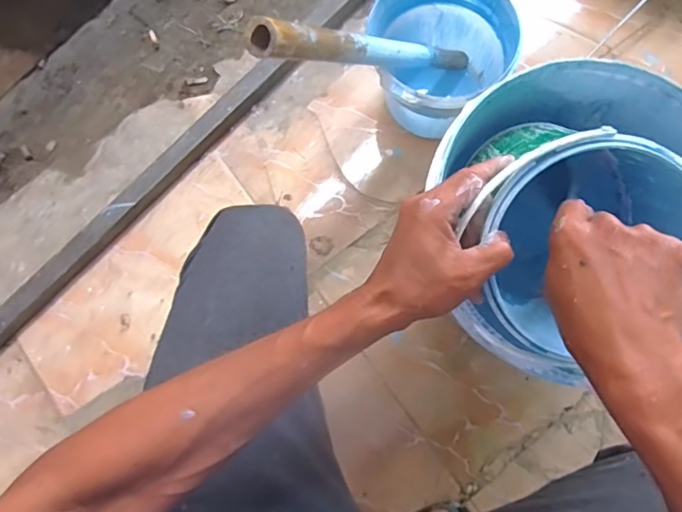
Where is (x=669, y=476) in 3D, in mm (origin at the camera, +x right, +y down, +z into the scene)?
(167, 111, 251)

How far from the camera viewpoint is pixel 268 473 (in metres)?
0.524

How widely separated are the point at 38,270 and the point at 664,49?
3.608 ft

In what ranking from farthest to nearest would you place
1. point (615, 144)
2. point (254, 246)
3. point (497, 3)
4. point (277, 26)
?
point (497, 3)
point (254, 246)
point (277, 26)
point (615, 144)

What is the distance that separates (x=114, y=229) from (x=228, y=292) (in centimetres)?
39.1

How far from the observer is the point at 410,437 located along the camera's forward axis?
2.553ft

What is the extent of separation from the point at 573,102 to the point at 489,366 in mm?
417

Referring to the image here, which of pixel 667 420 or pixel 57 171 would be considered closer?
pixel 667 420

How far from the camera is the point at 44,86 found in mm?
930

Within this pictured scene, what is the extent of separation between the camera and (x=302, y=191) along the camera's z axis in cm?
84.8

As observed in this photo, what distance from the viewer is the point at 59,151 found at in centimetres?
90.2

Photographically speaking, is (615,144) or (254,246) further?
(254,246)

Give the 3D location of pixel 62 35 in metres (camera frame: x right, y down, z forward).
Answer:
(-0.483, -0.392, 0.927)

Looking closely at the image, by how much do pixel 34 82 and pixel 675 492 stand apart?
3.473 ft

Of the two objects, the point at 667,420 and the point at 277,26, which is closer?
the point at 667,420

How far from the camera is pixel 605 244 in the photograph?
0.287 metres

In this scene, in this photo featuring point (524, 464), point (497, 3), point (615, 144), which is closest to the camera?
point (615, 144)

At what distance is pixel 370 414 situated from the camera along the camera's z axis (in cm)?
78.8

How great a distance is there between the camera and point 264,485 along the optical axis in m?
0.520

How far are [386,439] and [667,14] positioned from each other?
2.856 ft

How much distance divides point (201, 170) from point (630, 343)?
73.1 cm

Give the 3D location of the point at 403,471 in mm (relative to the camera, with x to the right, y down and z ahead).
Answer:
(97, 310, 773)

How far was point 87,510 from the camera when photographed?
352 mm
